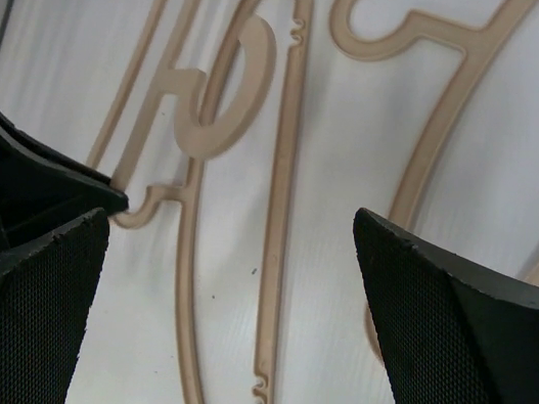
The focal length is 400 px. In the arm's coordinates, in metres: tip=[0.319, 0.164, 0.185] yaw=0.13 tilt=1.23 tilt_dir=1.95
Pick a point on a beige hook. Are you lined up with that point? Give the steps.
Beige hook: at (479, 43)
Spot straight below the gripper: (365, 246)
Offset right in the picture ≈ 0.091 m
Offset up in the picture ≈ 0.129 m
Picture right, in the arm's axes = (cos(yaw), sin(yaw)) = (cos(0.13), sin(0.13)) = (0.992, 0.130)
Picture up, in the arm's axes = (-sin(yaw), cos(yaw)) = (-0.130, 0.992)
Move = offset right · picture right + offset up · picture up = 0.091 · (0.992, 0.130) + 0.129 · (-0.130, 0.992) = (0.074, 0.140) m
New position = tip + move = (0.319, 0.164) + (0.074, 0.140) = (0.393, 0.304) m
Distance to move = √(0.074² + 0.140²) = 0.158 m
Lined up (within 0.02 m)? 0.158 ≥ 0.02, so no
